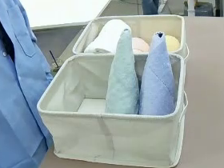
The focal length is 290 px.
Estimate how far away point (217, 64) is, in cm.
80.7
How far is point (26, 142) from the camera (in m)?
0.631
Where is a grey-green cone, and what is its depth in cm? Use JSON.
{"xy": [122, 75], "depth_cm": 61.7}
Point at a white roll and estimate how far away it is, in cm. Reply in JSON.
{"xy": [107, 38], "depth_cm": 76.4}
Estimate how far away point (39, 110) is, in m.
0.559
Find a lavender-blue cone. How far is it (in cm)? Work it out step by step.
Location: (158, 78)
Endpoints: (143, 73), (173, 75)
Apparent span = sqrt((173 - 143)^2 + (75 - 73)^2) = 30 px
Actual span: about 6.2 cm
Distance from the camera = focal length * actual span / apparent span = 290 * 6.2 / 30 = 59.9 cm
